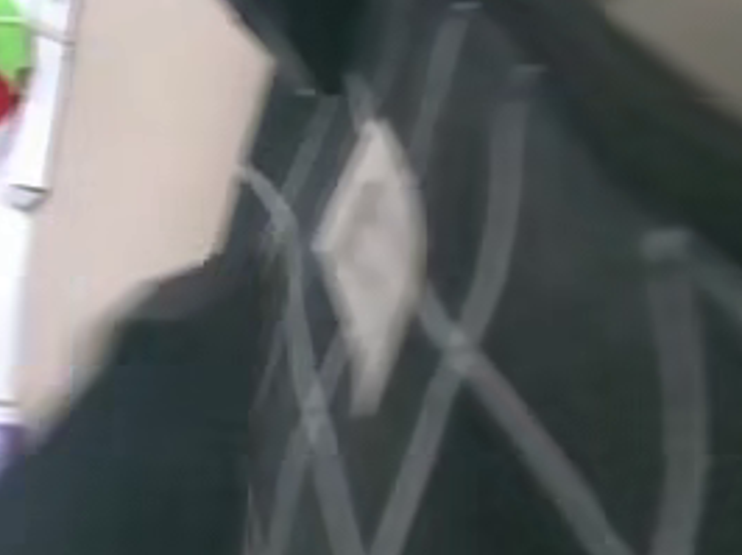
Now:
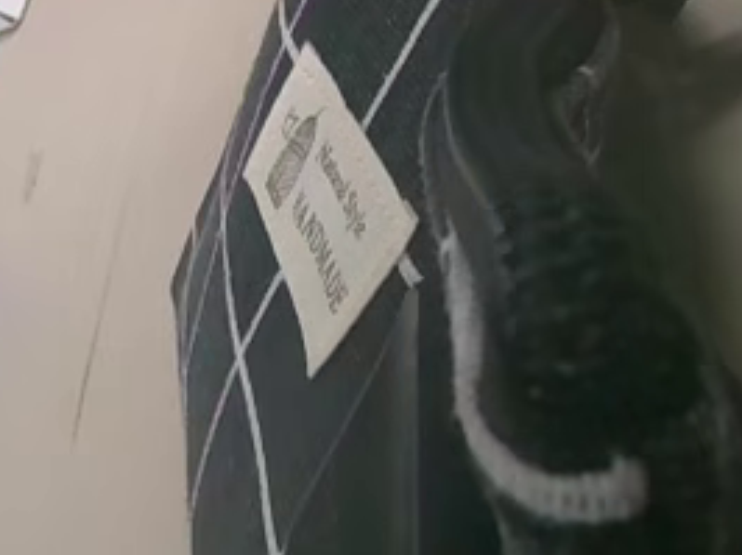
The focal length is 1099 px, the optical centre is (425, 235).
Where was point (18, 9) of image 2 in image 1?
[45, 180]
